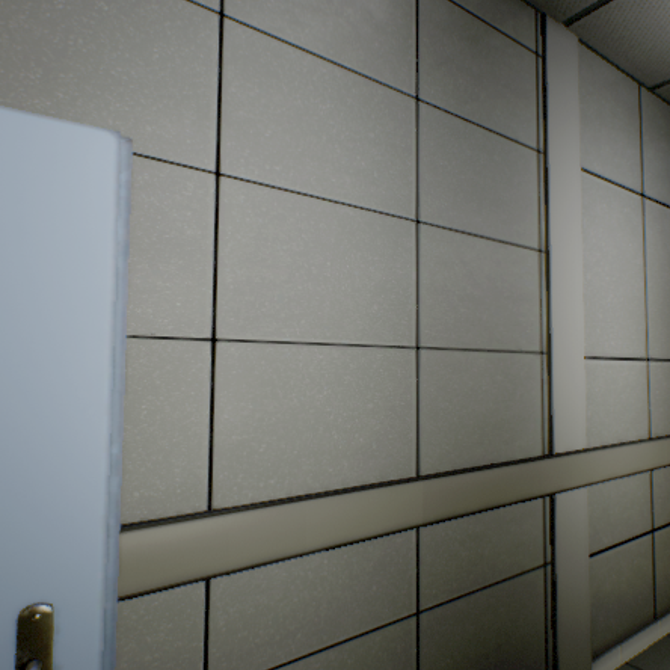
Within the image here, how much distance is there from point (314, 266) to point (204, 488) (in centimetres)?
76

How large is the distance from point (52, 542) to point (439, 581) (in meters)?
1.44

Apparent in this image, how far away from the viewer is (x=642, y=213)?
3.02 m

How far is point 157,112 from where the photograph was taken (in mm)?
1309

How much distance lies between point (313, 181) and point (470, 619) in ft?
5.87

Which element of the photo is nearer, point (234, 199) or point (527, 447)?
point (234, 199)

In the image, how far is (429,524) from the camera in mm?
1781

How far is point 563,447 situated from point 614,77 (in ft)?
7.16

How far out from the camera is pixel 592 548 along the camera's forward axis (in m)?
2.52

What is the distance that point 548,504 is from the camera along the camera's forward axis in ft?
7.55

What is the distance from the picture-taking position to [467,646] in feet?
6.34

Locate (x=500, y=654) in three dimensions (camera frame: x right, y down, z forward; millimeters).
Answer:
(688, 1336, 2048)

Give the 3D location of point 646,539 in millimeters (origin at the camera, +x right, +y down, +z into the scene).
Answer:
(1795, 1182, 2866)

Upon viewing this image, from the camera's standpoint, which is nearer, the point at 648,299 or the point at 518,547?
the point at 518,547

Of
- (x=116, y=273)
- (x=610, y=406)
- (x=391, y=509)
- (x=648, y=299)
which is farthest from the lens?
(x=648, y=299)

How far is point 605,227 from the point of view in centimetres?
275

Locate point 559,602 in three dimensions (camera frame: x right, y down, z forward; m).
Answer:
(1.03, 1.24, 2.27)

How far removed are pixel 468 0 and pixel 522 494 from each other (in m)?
2.15

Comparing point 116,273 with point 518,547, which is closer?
point 116,273

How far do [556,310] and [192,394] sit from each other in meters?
1.81

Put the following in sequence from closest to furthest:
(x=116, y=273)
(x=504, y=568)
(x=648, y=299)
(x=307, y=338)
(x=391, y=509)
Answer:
(x=116, y=273), (x=307, y=338), (x=391, y=509), (x=504, y=568), (x=648, y=299)

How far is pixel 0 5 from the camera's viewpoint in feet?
3.62

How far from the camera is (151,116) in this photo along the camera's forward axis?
1298 mm
